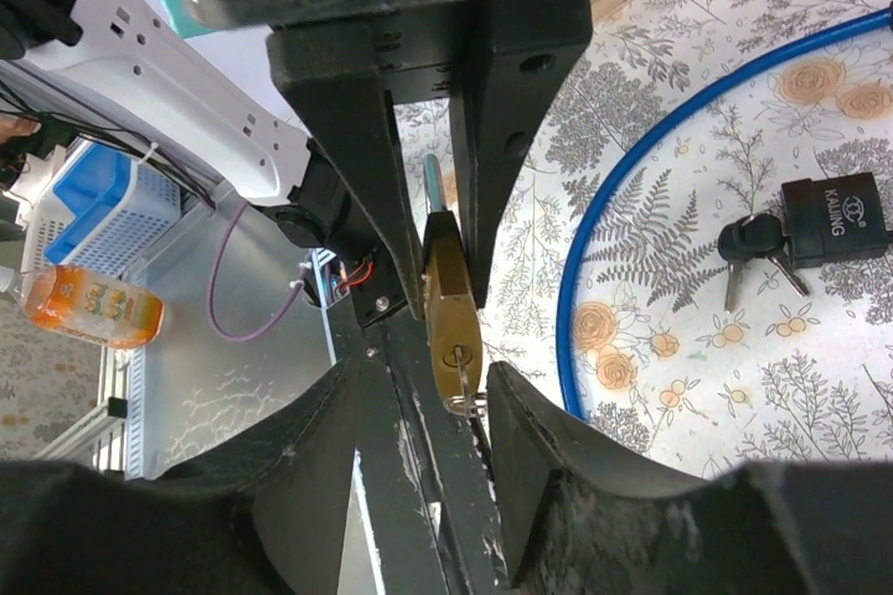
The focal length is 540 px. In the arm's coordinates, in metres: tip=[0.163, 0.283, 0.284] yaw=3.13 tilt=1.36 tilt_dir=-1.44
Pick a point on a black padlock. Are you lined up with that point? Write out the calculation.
Black padlock: pixel (834, 216)
Where the gripper would land if lowered straight down: (656, 476)
Gap right in the image ≈ 0.136 m
Gap up in the image ≈ 0.140 m
Image right, in the arm's axes = (cos(yaw), sin(yaw)) = (cos(3.13), sin(3.13)) = (-1.000, 0.012)
Image up, in the arm's axes = (-sin(yaw), cos(yaw)) = (-0.012, -1.000)
Move = gap right * image right + gap up * image up = 0.136 * (-1.000, 0.012) + 0.140 * (-0.012, -1.000) = (-0.138, -0.138) m
Goal = tip + move = (0.163, 0.283) + (-0.138, -0.138) = (0.025, 0.145) m
Length of the move = sqrt((-0.138)^2 + (-0.138)^2) = 0.195 m
Lined up (within 0.02 m)? 0.195 >= 0.02, so no
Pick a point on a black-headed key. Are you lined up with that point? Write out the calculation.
Black-headed key: pixel (750, 238)
Where the gripper would land if lowered straight down: (656, 476)
Gap right in the image ≈ 0.091 m
Gap up in the image ≈ 0.143 m
Image right, in the arm's axes = (cos(yaw), sin(yaw)) = (cos(3.13), sin(3.13)) = (-1.000, 0.012)
Image up, in the arm's axes = (-sin(yaw), cos(yaw)) = (-0.012, -1.000)
Move = gap right * image right + gap up * image up = 0.091 * (-1.000, 0.012) + 0.143 * (-0.012, -1.000) = (-0.093, -0.142) m
Goal = tip + move = (0.163, 0.283) + (-0.093, -0.142) = (0.070, 0.141) m
Length of the move = sqrt((-0.093)^2 + (-0.142)^2) = 0.170 m
Lined up (within 0.02 m)? 0.170 >= 0.02, so no
